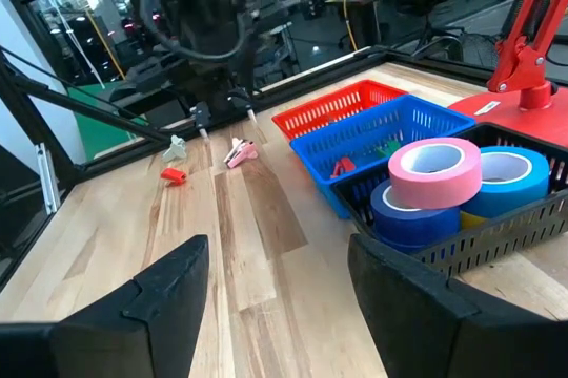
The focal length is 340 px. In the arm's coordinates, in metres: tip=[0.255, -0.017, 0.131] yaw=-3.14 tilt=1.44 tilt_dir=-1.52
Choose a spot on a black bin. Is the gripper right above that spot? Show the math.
Black bin: pixel (530, 227)
Going straight down, the gripper lands: below the image
Offset right in the image ≈ 0.143 m
Offset up in the image ≈ 0.099 m
Image right, in the arm's axes = (cos(yaw), sin(yaw)) = (cos(-3.14), sin(-3.14)) = (-1.000, -0.002)
Image up, in the arm's axes = (-sin(yaw), cos(yaw)) = (0.002, -1.000)
Move = offset right · image right + offset up · image up = 0.143 · (-1.000, -0.002) + 0.099 · (0.002, -1.000) = (-0.143, -0.099) m
Target = tip + move = (0.255, -0.017) + (-0.143, -0.099) = (0.112, -0.116) m
Length of the move = √((-0.143)² + (-0.099)²) = 0.174 m
Lined up (within 0.02 m)? 0.174 ≥ 0.02, so no
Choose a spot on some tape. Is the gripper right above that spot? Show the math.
Tape: pixel (455, 184)
Going straight down, the gripper lands: below the image
Offset right in the image ≈ 0.105 m
Offset up in the image ≈ 0.114 m
Image right, in the arm's axes = (cos(yaw), sin(yaw)) = (cos(-3.14), sin(-3.14)) = (-1.000, -0.002)
Image up, in the arm's axes = (-sin(yaw), cos(yaw)) = (0.002, -1.000)
Move = offset right · image right + offset up · image up = 0.105 · (-1.000, -0.002) + 0.114 · (0.002, -1.000) = (-0.105, -0.114) m
Target = tip + move = (0.255, -0.017) + (-0.105, -0.114) = (0.150, -0.131) m
Length of the move = √((-0.105)² + (-0.114)²) = 0.155 m
Lined up (within 0.02 m)? 0.155 ≥ 0.02, so no
